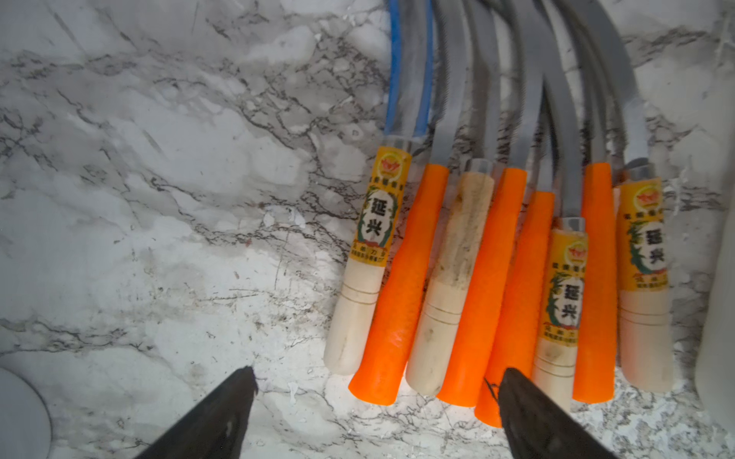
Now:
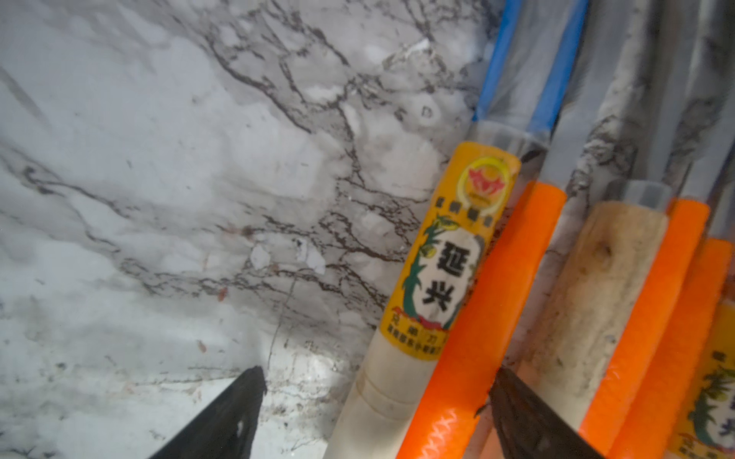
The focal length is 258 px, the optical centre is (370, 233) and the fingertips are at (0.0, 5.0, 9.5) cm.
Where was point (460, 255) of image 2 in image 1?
[382, 204]
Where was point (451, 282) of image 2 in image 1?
[379, 219]
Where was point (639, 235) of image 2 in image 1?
[474, 187]
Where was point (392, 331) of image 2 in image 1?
[353, 252]
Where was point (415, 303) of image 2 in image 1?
[362, 233]
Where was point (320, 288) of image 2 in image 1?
[303, 237]
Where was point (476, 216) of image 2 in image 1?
[386, 182]
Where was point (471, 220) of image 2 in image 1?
[384, 184]
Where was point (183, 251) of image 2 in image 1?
[227, 218]
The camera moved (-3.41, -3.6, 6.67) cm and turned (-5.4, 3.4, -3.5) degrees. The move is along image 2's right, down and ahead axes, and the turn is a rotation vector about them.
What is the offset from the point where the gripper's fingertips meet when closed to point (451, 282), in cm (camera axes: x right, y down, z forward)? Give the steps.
In image 1: (379, 219)
Lens distortion: small
Corrected for the turn = (379, 219) rotated by (5.4, -3.4, 3.5) degrees = (365, 195)
Parallax in y = 195 - 282 = -87 px
Pixels from centre = 195 - 233 = -38 px
Depth = (focal length · move down - pixels from centre · move ahead) / parallax = (258 · (-3.6) - (-38) · 6.67) / (-87) = (-928.8 - (-253.46)) / (-87) = -675.34 / (-87) = 7.8 cm
Right of the camera = (x - centre x) · depth / focal length = (451 - 370) · 7.8 / 258 = 2.4 cm
Down from the camera = (y - centre y) · depth / focal length = (282 - 233) · 7.8 / 258 = 1.5 cm
From the fingertips = (right, down, depth) - fingertips = (2.4, 1.5, 7.8) - (0.0, 5.0, 9.5) = (2.4, -3.5, -1.7) cm
Is that point where the fingertips would close? no
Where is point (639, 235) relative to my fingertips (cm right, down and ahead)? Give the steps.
In image 1: (474, 187)
Lens distortion: small
Corrected for the turn = (474, 187) rotated by (5.4, -3.4, 3.5) degrees = (462, 169)
Parallax in x = 462 - 639 = -177 px
Pixels from centre = 462 - 370 = 92 px
Depth = (focal length · move right - pixels from centre · move ahead) / parallax = (258 · (-3.41) - 92 · 6.67) / (-177) = (-879.78 - 613.64) / (-177) = -1493.42 / (-177) = 8.4 cm
Right of the camera = (x - centre x) · depth / focal length = (639 - 370) · 8.4 / 258 = 8.8 cm
Down from the camera = (y - centre y) · depth / focal length = (235 - 233) · 8.4 / 258 = 0.1 cm
From the fingertips = (right, down, depth) - fingertips = (8.8, 0.1, 8.4) - (0.0, 5.0, 9.5) = (8.8, -4.9, -1.1) cm
Is that point where the fingertips would close? no
